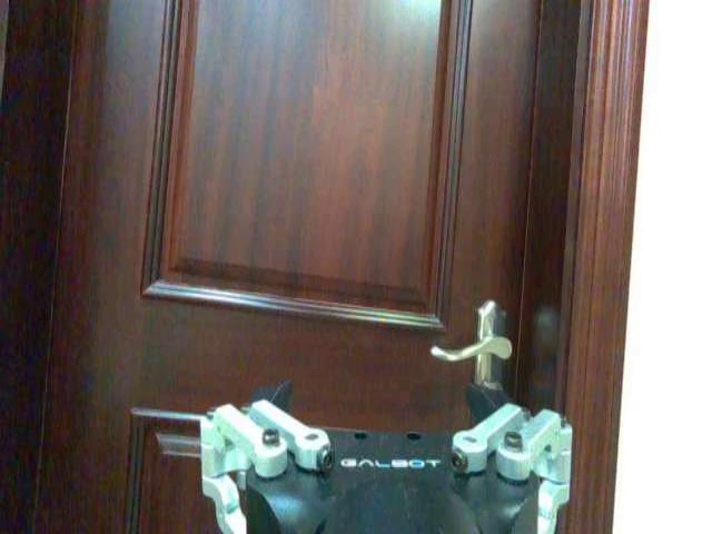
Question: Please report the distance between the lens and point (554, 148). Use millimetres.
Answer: Roughly 505mm.

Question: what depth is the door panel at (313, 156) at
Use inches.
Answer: Approximately 21.0in.

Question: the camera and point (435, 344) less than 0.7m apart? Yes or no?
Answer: Yes

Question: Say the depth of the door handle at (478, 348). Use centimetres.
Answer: The camera is 50.7cm from the door handle at (478, 348).

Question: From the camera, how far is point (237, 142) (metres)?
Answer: It's roughly 0.524m from the lens.

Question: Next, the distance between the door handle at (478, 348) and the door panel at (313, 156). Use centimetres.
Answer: I get 31.7cm.

